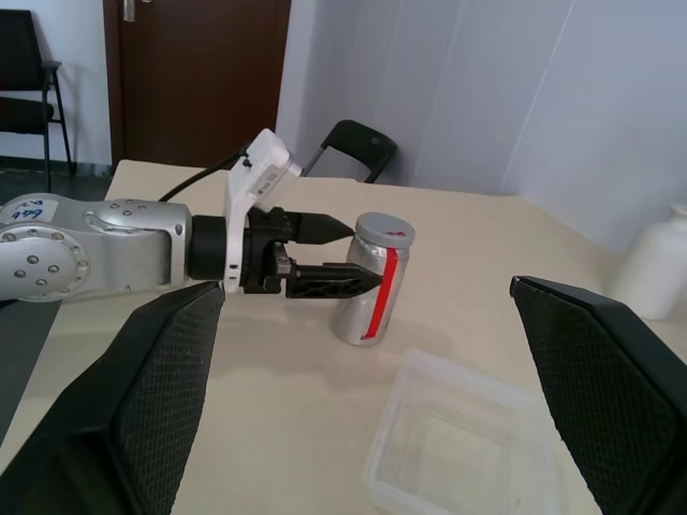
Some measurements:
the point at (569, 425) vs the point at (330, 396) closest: The point at (569, 425)
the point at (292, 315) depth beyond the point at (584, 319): 0.31 m
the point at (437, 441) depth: 0.30 m
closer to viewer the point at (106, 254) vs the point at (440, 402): The point at (106, 254)
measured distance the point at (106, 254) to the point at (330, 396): 0.18 m
